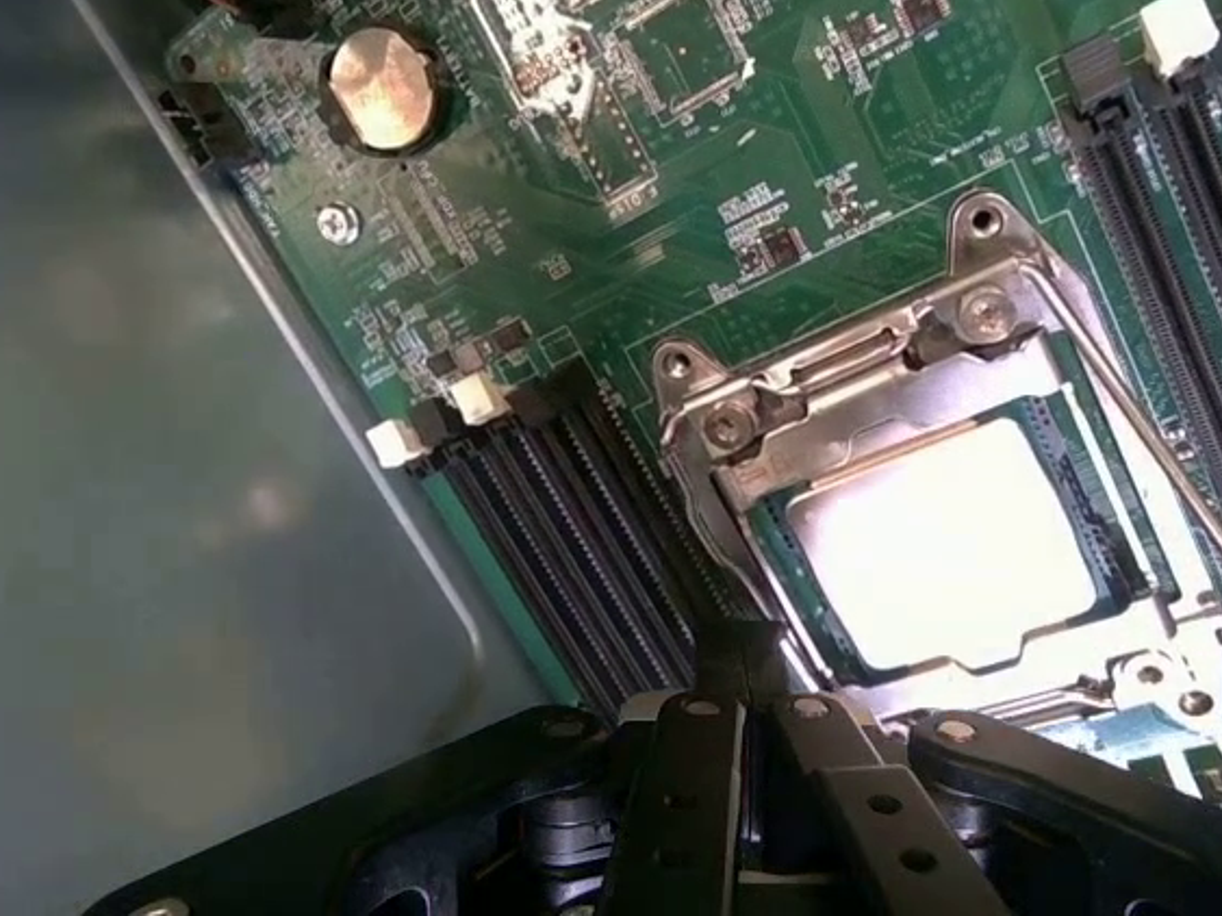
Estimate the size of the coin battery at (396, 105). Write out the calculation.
True size ≈ 2.1 cm
Edges: (355, 34), (420, 144)
Apparent size = √((420 − 355)² + (144 − 34)²) = 128 px
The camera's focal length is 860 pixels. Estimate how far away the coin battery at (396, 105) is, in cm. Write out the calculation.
Depth = focal length × true size ÷ apparent size = 860 × 2.1 ÷ 128 = 14.1 cm
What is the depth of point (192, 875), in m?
0.076
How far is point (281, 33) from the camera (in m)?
0.142
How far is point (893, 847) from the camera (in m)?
0.076
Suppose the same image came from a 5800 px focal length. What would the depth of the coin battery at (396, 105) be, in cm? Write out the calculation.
Depth = focal length × true size ÷ apparent size = 5800 × 2.1 ÷ 128 = 95.2 cm
